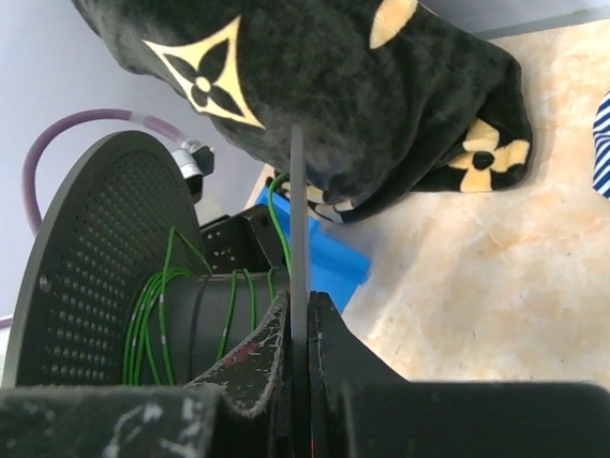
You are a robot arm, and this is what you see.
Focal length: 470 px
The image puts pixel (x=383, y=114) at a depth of 50 centimeters.
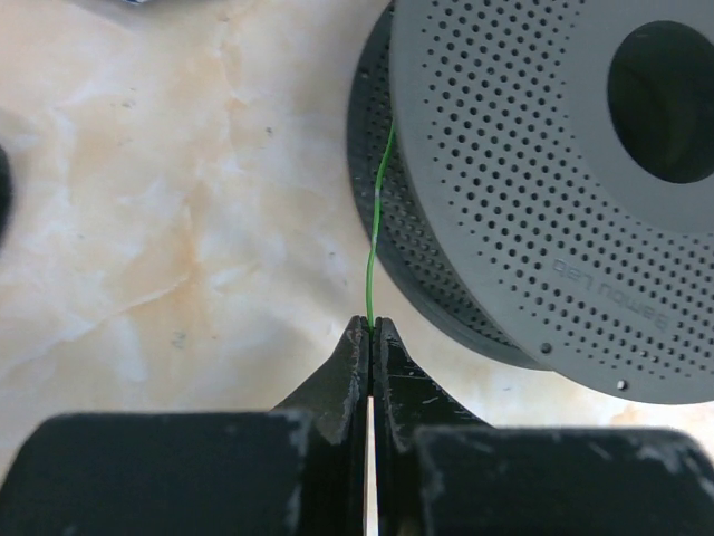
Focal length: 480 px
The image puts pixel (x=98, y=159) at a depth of 18 centimeters.
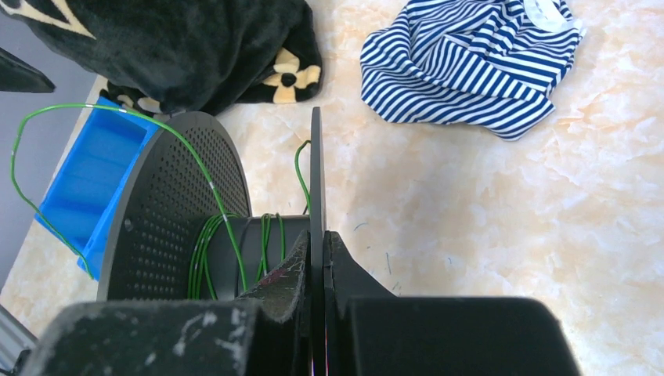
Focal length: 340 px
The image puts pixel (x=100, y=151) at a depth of 52 centimeters.
